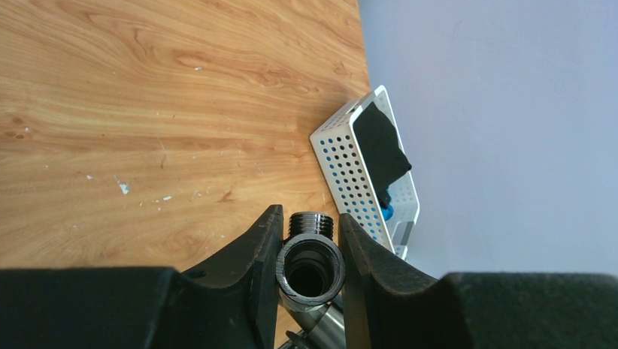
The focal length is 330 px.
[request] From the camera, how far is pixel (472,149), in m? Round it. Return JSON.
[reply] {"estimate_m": 0.75}
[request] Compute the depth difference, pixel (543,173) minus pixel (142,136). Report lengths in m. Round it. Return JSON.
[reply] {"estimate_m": 0.38}
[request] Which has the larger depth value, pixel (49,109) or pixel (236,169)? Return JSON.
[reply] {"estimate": "pixel (236,169)"}
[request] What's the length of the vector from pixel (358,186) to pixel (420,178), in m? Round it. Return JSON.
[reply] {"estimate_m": 0.35}
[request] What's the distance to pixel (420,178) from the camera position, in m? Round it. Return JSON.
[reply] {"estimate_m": 0.82}
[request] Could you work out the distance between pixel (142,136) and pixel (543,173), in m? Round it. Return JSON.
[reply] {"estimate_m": 0.76}
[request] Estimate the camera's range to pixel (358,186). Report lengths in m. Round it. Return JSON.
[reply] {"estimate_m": 0.53}
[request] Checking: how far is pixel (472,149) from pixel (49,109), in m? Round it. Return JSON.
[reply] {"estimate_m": 0.77}
